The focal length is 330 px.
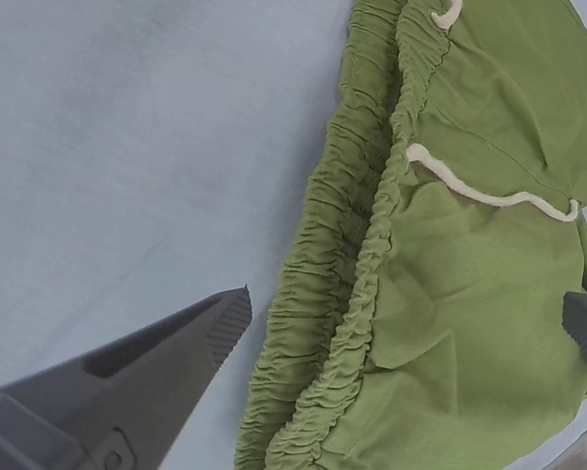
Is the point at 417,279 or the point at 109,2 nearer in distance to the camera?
the point at 109,2

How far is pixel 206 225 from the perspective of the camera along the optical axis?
0.431 feet

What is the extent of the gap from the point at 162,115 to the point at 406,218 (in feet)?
0.377

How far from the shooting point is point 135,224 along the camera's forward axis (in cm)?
12.1

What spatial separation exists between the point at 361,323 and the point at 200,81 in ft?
0.363

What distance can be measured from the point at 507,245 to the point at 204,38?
7.60 inches

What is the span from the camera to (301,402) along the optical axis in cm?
13.2

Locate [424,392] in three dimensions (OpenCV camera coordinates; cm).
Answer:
(5.6, 7.7, 14.9)

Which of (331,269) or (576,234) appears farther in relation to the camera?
(576,234)

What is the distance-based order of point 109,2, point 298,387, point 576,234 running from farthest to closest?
point 576,234
point 298,387
point 109,2

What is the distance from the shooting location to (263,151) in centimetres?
13.6

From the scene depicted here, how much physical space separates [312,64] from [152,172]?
0.081 metres

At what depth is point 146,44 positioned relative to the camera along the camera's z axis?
111 millimetres

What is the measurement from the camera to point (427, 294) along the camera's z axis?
0.166 m

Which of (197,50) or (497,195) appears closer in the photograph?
(197,50)

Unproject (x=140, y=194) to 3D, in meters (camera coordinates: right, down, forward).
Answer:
(-0.055, -0.012, 0.121)

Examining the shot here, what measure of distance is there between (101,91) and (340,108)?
0.311 feet

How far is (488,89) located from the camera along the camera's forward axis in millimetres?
144

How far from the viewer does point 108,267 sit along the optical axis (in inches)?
4.72

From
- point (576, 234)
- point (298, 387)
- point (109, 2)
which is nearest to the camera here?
point (109, 2)

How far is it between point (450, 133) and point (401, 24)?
0.070 m

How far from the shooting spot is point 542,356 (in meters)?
0.224

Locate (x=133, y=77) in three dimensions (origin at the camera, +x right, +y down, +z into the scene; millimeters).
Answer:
(-61, -52, 112)
